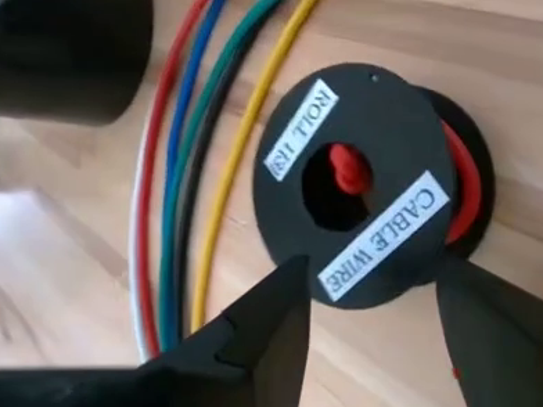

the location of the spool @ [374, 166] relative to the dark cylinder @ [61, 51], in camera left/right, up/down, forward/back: 12.9 cm right, 5.5 cm down and 7.8 cm back
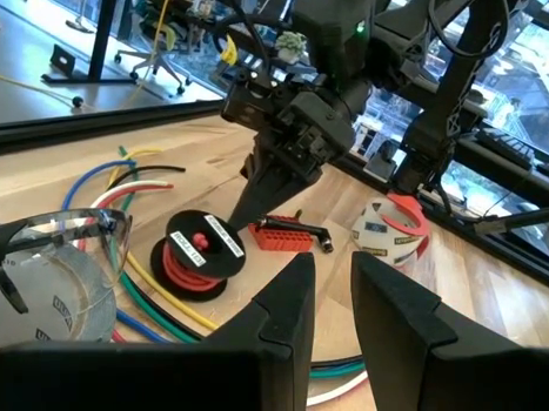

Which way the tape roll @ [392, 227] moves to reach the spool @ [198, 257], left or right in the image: left.
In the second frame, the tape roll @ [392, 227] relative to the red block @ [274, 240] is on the right.
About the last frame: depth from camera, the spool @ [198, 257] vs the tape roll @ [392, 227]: closer
